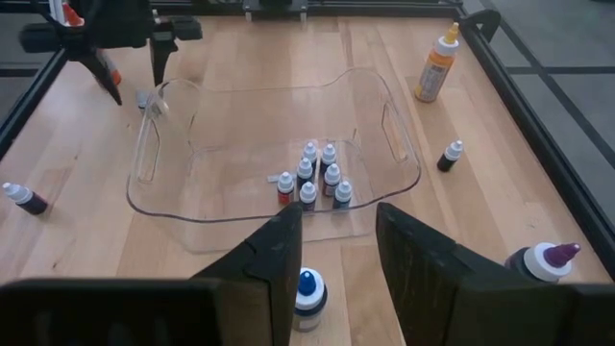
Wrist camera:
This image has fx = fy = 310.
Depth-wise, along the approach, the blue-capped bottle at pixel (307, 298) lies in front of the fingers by 8.8 cm.
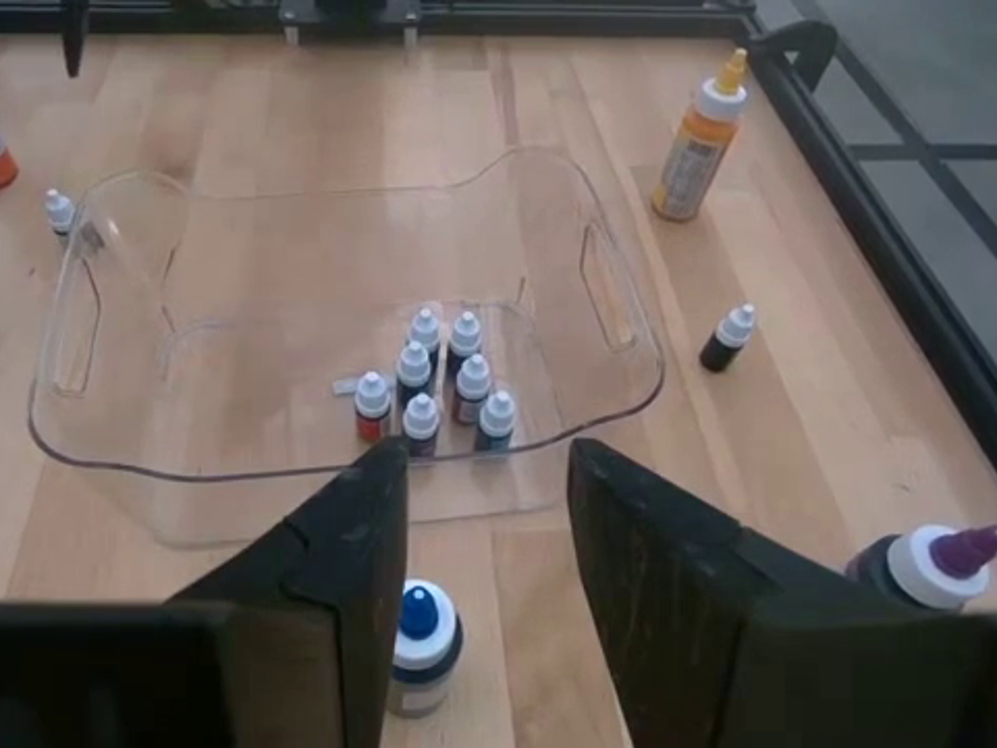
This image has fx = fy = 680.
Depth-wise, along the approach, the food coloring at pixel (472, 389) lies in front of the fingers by 23.6 cm.
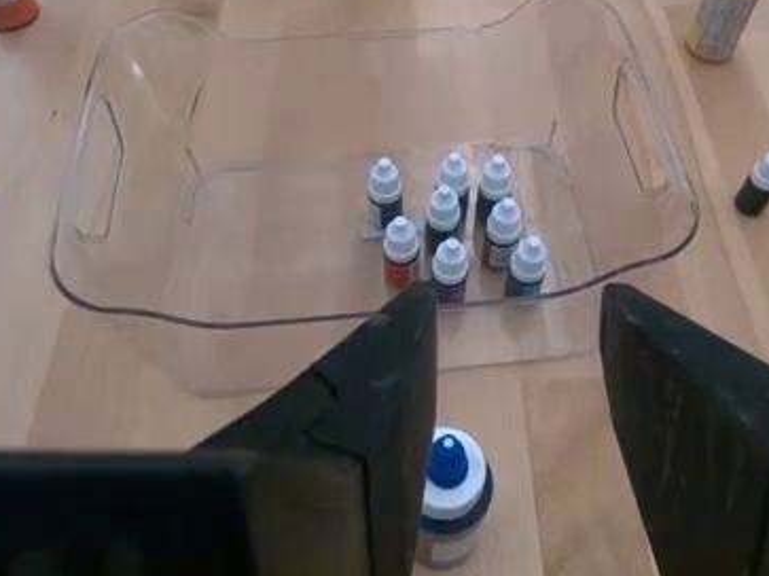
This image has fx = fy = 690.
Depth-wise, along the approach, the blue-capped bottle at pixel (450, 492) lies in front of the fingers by 8.9 cm.
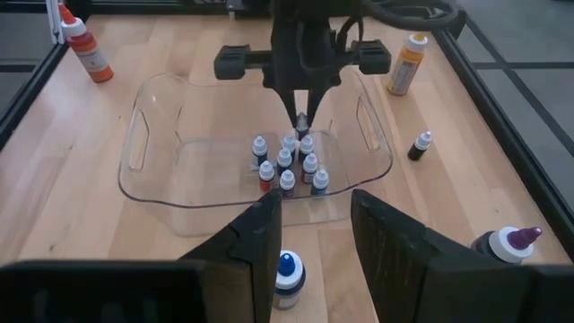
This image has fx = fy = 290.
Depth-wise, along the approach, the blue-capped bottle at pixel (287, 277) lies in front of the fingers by 8.9 cm.
